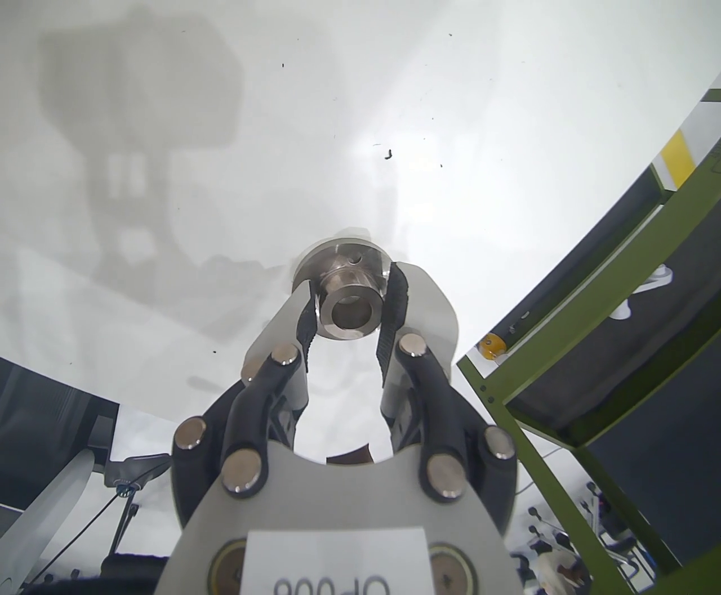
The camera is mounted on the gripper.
Need depth of the spot at (87,71) from the camera.

Looks like 8.7 centimetres.

how far apart the spot at (183,31) and the metal fitting @ (348,312)

Around 12.0 centimetres, point to point.

How much distance separates the camera from the spot at (183,31)?

It's about 8.7 centimetres away.

Can you tell how far the metal fitting @ (348,312) is from the camera?

It's roughly 11.6 centimetres from the lens.

How much extra depth does the spot at (597,146) have over the spot at (249,440)?

6.3 centimetres more distance.

Let me know the depth of the spot at (376,187).

It's about 12.1 centimetres away.

Report the depth value at the spot at (566,442).

57.5 centimetres.

Roughly how far is the spot at (87,71) from the spot at (201,378) in the actual scene?

Approximately 15.1 centimetres.

